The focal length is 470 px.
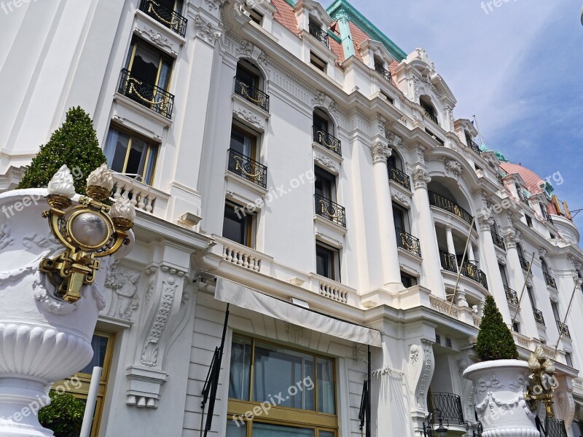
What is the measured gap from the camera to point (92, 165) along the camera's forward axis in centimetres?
584

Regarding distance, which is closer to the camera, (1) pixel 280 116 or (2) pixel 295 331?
(2) pixel 295 331

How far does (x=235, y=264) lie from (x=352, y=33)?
16948 millimetres

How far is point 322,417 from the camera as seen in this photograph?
466 inches

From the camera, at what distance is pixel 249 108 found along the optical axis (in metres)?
14.5

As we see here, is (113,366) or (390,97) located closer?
(113,366)

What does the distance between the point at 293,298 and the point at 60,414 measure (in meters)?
6.91

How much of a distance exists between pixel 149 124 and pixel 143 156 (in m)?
0.82

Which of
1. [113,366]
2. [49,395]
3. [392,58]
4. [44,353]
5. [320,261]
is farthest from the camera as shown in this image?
[392,58]

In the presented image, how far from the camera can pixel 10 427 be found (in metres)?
3.17

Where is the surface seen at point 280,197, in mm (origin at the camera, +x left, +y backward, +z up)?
(314, -13930, 617)

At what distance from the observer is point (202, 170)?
12047 millimetres

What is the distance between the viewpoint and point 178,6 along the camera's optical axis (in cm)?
1370

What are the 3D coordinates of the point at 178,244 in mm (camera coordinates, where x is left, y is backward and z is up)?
(2293, -9492, -523)

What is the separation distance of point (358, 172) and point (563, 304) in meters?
19.7

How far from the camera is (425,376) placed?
13.0 m

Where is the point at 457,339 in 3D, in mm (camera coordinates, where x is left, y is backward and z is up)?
(-5466, -15469, -3976)

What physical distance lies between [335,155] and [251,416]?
9.44m

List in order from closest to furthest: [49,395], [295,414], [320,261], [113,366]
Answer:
1. [49,395]
2. [113,366]
3. [295,414]
4. [320,261]

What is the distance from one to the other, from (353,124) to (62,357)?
629 inches

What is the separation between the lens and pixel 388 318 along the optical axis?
13586 millimetres

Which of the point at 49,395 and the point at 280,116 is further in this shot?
the point at 280,116

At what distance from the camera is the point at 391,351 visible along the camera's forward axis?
13328 mm
